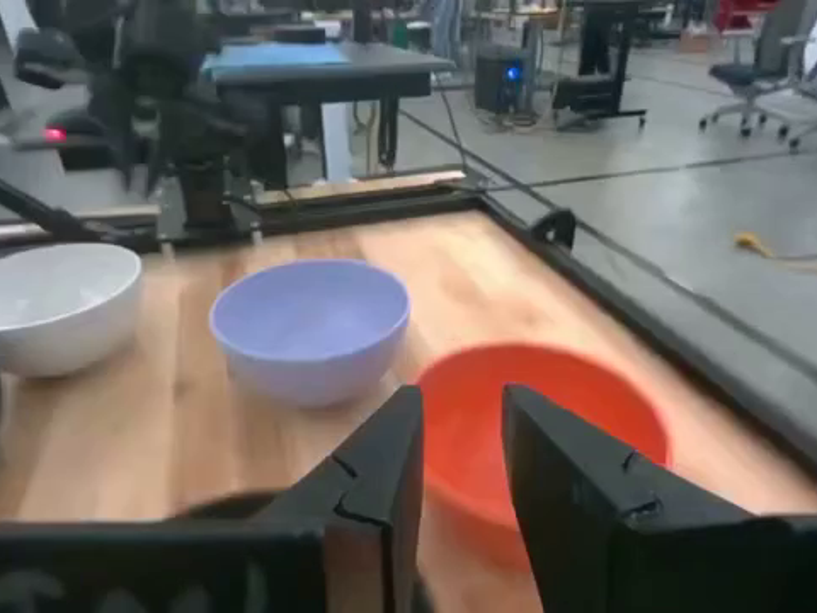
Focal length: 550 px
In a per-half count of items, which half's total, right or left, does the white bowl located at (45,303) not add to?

right

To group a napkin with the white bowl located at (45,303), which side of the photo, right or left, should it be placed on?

left

